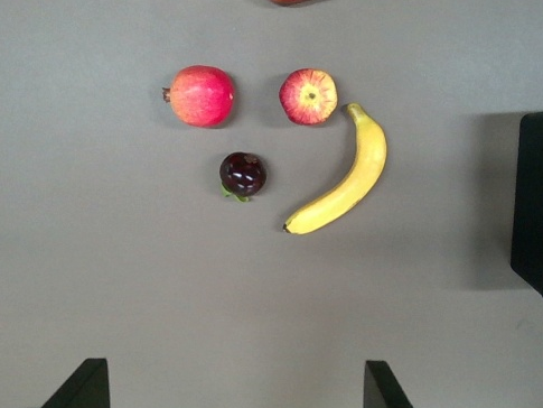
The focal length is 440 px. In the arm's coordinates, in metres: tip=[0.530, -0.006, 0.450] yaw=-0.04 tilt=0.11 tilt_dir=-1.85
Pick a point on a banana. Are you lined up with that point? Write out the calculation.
Banana: at (335, 202)
Where the gripper would land: (264, 201)
Gap right in the picture ≈ 0.095 m
Gap up in the picture ≈ 0.003 m
Picture right, in the arm's axes = (cos(yaw), sin(yaw)) = (cos(-0.04), sin(-0.04)) = (0.999, -0.040)
Picture up, in the arm's axes = (-sin(yaw), cos(yaw)) = (0.040, 0.999)
Move = gap right * picture right + gap up * picture up = 0.095 * (0.999, -0.040) + 0.003 * (0.040, 0.999) = (0.095, -0.001) m
Goal = tip + move = (0.530, -0.006) + (0.095, -0.001) = (0.625, -0.007) m
Distance to move = sqrt(0.095^2 + (-0.001)^2) = 0.095 m
Lined up (within 0.02 m)? 0.095 >= 0.02, so no
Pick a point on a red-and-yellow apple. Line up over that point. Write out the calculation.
Red-and-yellow apple: at (308, 91)
Where the gripper would land: (264, 201)
Gap right in the picture ≈ 0.057 m
Gap up in the picture ≈ 0.141 m
Picture right, in the arm's axes = (cos(yaw), sin(yaw)) = (cos(-0.04), sin(-0.04)) = (0.999, -0.040)
Picture up, in the arm's axes = (-sin(yaw), cos(yaw)) = (0.040, 0.999)
Move = gap right * picture right + gap up * picture up = 0.057 * (0.999, -0.040) + 0.141 * (0.040, 0.999) = (0.063, 0.139) m
Goal = tip + move = (0.530, -0.006) + (0.063, 0.139) = (0.593, 0.133) m
Distance to move = sqrt(0.063^2 + 0.139^2) = 0.153 m
Lined up to begin with (within 0.02 m)? 0.153 >= 0.02, so no
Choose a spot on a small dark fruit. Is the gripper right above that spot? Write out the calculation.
Small dark fruit: at (243, 175)
Where the gripper would land: (264, 201)
Gap right in the picture ≈ -0.024 m
Gap up in the picture ≈ 0.042 m
Picture right, in the arm's axes = (cos(yaw), sin(yaw)) = (cos(-0.04), sin(-0.04)) = (0.999, -0.040)
Picture up, in the arm's axes = (-sin(yaw), cos(yaw)) = (0.040, 0.999)
Move = gap right * picture right + gap up * picture up = -0.024 * (0.999, -0.040) + 0.042 * (0.040, 0.999) = (-0.022, 0.043) m
Goal = tip + move = (0.530, -0.006) + (-0.022, 0.043) = (0.508, 0.037) m
Distance to move = sqrt((-0.022)^2 + 0.043^2) = 0.048 m
Lined up (within 0.02 m)? 0.048 >= 0.02, so no
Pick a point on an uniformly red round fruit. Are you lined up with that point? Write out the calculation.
Uniformly red round fruit: at (200, 91)
Where the gripper would land: (264, 201)
Gap right in the picture ≈ -0.070 m
Gap up in the picture ≈ 0.144 m
Picture right, in the arm's axes = (cos(yaw), sin(yaw)) = (cos(-0.04), sin(-0.04)) = (0.999, -0.040)
Picture up, in the arm's axes = (-sin(yaw), cos(yaw)) = (0.040, 0.999)
Move = gap right * picture right + gap up * picture up = -0.070 * (0.999, -0.040) + 0.144 * (0.040, 0.999) = (-0.064, 0.147) m
Goal = tip + move = (0.530, -0.006) + (-0.064, 0.147) = (0.466, 0.141) m
Distance to move = sqrt((-0.064)^2 + 0.147^2) = 0.160 m
Lined up (within 0.02 m)? 0.160 >= 0.02, so no
